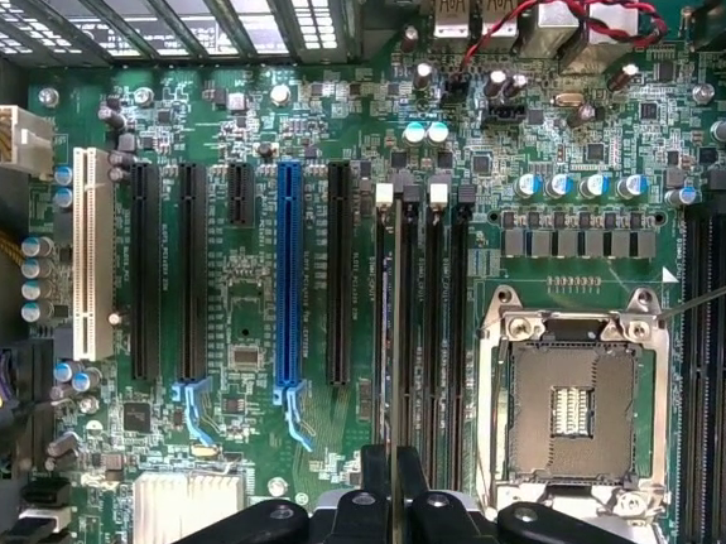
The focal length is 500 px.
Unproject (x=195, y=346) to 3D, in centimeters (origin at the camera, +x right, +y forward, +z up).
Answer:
(-6.9, 20.2, -3.1)

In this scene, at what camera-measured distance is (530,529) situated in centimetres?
8.9

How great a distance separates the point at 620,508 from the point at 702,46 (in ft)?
0.61

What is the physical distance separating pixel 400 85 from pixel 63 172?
0.14m

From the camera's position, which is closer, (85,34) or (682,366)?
(85,34)

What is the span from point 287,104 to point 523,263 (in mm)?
118

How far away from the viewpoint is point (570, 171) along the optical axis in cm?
20.5

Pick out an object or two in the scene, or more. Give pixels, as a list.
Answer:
- ram (392, 331)

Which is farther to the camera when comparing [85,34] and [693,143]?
[693,143]

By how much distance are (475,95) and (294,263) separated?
101 millimetres

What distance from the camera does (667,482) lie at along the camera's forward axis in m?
0.20

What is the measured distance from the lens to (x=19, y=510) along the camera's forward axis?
0.21m

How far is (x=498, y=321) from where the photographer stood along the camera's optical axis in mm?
205

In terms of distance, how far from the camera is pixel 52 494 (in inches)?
8.07

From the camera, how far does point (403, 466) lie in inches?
4.80

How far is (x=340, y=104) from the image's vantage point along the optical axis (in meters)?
0.21

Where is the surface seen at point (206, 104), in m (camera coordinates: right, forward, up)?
(-0.066, 0.208, 0.071)
